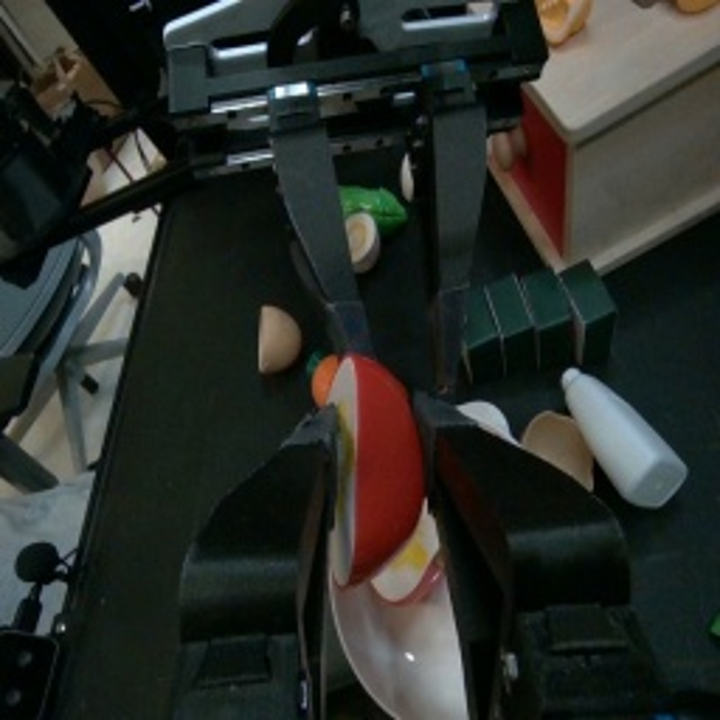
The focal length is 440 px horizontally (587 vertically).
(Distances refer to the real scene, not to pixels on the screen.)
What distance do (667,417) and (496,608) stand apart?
0.203 metres

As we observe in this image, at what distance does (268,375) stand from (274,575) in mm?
297

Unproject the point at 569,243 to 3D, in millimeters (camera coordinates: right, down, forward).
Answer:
(134, -56, 286)

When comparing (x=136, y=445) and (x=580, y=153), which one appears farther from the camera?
(x=136, y=445)

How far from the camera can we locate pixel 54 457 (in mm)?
1245

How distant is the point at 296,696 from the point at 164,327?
417 millimetres

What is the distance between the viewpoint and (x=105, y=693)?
0.287 meters

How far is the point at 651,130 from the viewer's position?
246mm

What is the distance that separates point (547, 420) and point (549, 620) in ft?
0.629

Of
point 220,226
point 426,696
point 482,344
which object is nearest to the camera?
point 426,696

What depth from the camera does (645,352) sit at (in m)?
0.268

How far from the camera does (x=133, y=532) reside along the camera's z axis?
336 mm

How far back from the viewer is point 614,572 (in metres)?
0.072

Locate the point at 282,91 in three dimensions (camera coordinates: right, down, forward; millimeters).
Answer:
(-27, -68, 149)

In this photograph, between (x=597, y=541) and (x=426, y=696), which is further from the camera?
(x=426, y=696)

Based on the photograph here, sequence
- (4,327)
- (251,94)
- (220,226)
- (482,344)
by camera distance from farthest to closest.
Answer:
(4,327) > (220,226) > (482,344) > (251,94)

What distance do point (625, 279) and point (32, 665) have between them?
45.3 cm

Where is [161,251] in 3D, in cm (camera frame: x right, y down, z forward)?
(-22.9, -9.1, 50.0)

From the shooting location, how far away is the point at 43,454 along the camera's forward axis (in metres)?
1.272

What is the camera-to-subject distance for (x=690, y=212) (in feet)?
0.951

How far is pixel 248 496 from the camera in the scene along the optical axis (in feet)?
0.284

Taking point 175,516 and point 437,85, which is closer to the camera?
point 437,85

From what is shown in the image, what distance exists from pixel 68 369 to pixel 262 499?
1.425 m
